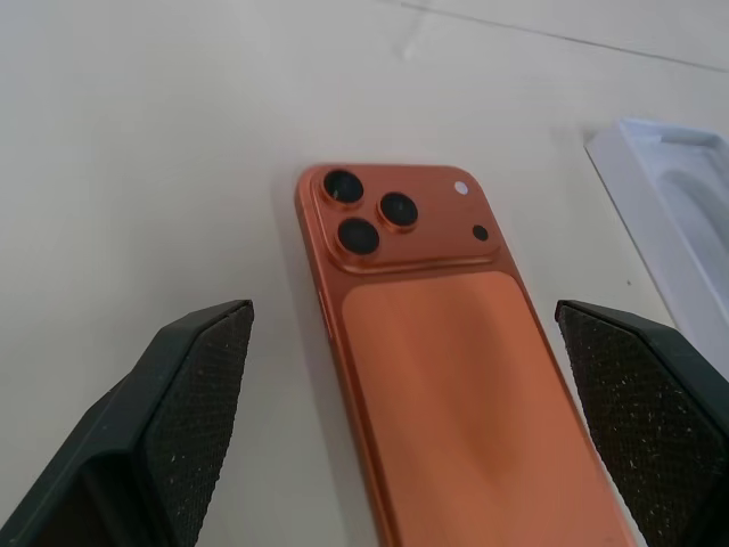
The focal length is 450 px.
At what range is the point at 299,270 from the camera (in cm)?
15.0

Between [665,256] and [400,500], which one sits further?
[665,256]

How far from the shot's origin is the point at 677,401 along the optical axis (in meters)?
0.06

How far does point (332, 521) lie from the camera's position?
0.379 feet

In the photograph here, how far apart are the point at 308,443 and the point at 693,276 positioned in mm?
185

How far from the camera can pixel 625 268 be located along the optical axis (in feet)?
0.72

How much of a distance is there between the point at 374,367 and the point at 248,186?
0.08 meters

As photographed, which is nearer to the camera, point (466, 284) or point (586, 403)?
point (586, 403)

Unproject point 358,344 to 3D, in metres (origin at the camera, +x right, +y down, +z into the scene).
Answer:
(-0.002, 0.020, 0.128)

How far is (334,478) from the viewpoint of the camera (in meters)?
0.12

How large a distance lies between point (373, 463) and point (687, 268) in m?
0.17

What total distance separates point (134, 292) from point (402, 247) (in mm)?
81

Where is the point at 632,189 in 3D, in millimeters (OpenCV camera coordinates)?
(132, -42, 219)

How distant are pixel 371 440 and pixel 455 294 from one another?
0.193ft

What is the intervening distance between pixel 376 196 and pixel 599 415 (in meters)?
0.10

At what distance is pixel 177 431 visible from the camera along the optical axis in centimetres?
6.4

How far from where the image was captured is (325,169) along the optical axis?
0.501 ft

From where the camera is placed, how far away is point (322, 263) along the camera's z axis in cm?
13.8

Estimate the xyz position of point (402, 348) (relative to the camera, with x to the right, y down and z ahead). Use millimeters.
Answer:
(11, 22, 134)

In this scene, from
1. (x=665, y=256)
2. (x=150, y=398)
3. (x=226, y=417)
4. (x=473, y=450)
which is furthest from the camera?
(x=665, y=256)

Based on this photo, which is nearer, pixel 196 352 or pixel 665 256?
pixel 196 352

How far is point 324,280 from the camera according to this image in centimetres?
13.6

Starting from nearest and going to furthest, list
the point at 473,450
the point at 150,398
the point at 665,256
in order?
the point at 150,398 < the point at 473,450 < the point at 665,256
